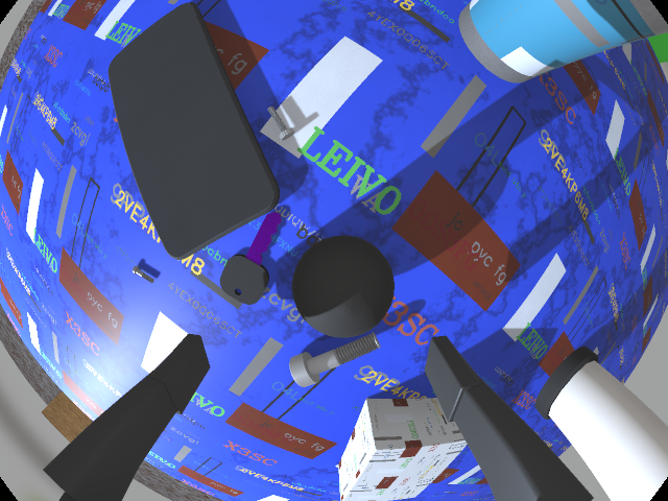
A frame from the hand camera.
How far must the end effector travel sideways and vertically to aim directly at the bolt located at (281, 124)? Answer in a sentence.
=> The lateral and vertical move bringing the gripper in line with the bolt located at (281, 124) is 1.4 cm to the left and 10.6 cm up.
Can you tell me how I should move the hand, sideways, vertically and forward or back, to get to the bolt located at (142, 275)? Answer in a sentence.
=> The arm brings its fingertips to the bolt located at (142, 275) by translating the gripper 10.5 cm to the left, 3.2 cm up and 2.0 cm forward.
Follow the gripper's pointing line: does it get within 2 cm of the key located at (251, 265)? (yes/no)
=> no
Is the phone located at (188, 135) on the left or right of the gripper as seen in the photo? Answer in a sentence.
=> The side of the gripper that the phone located at (188, 135) is on is the left.
Left or right: which way must the jaws travel to line up with the box located at (397, 449)? Answer in a sentence.
=> Compared with the jaws, the box located at (397, 449) is off to the right.
